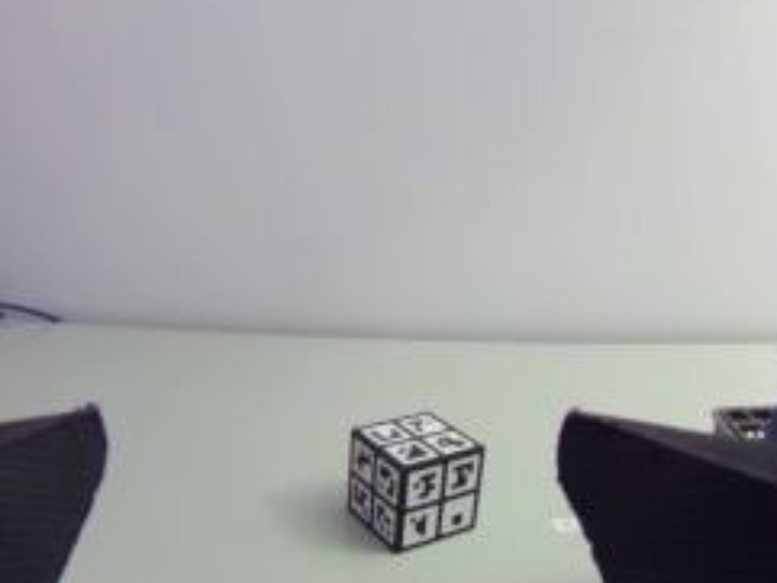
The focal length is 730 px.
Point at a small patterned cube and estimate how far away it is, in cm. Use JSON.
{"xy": [414, 458], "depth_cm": 40.7}
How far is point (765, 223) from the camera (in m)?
0.781
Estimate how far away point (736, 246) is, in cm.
78.8
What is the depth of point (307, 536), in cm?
42.6
